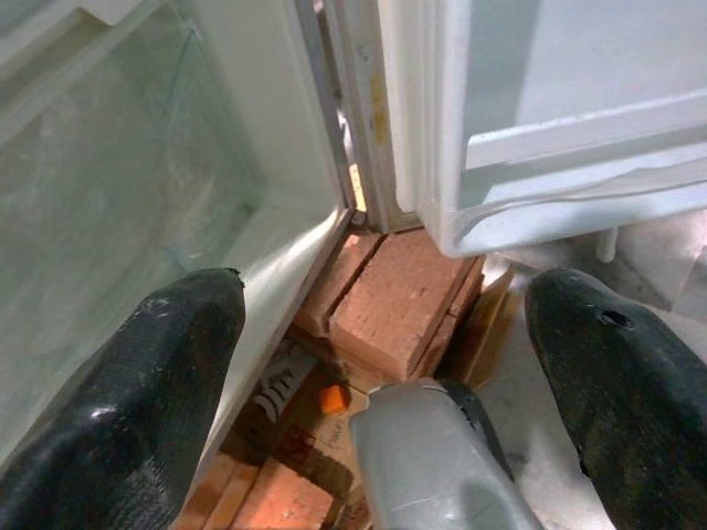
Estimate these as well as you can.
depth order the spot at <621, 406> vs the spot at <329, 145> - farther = The spot at <329, 145>
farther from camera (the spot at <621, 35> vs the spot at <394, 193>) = The spot at <394, 193>
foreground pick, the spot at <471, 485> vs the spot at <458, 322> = The spot at <471, 485>
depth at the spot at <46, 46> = 24.2 centimeters
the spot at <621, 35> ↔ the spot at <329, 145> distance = 24.3 centimeters
